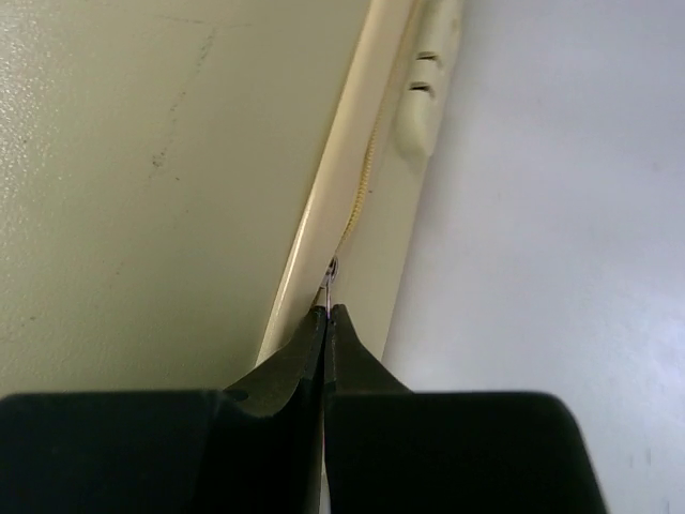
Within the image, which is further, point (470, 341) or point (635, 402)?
point (470, 341)

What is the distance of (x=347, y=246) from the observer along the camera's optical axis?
0.169m

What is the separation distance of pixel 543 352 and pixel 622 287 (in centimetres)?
4.9

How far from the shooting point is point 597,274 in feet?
0.685

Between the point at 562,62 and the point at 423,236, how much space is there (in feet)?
0.446

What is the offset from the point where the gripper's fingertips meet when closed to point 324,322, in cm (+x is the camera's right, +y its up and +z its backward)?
(-0.1, 0.1, 2.4)

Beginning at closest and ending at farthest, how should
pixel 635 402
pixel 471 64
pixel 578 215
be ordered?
1. pixel 635 402
2. pixel 578 215
3. pixel 471 64

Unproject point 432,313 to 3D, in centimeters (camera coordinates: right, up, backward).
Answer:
(5.1, -3.0, -24.3)

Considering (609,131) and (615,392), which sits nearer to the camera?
(615,392)

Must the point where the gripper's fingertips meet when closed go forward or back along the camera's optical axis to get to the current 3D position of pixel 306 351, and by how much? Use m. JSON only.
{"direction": "back", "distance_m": 0.049}

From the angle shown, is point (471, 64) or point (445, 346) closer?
point (445, 346)

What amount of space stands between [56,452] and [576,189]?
251 millimetres

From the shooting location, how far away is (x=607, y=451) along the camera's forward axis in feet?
0.603

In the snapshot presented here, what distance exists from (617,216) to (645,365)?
0.243 feet

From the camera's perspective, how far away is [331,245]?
0.156m

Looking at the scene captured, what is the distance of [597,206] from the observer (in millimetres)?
219

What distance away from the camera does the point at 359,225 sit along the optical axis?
17.7 cm

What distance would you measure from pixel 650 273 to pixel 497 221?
0.256ft

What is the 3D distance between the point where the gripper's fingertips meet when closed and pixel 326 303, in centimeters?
0.6

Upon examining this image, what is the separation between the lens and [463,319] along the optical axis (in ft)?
0.766

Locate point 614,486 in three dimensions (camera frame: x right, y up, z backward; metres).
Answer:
(0.116, -0.097, -0.179)

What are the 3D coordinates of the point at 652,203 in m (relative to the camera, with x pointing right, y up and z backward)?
(0.153, 0.028, -0.207)

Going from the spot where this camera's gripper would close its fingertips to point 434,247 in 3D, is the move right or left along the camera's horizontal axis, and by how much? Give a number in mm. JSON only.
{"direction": "right", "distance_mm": 59}

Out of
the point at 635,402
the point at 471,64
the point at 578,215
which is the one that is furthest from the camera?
the point at 471,64

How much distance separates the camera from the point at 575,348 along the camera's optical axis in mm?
203

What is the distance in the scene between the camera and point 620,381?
0.190 metres

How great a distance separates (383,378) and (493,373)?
154mm
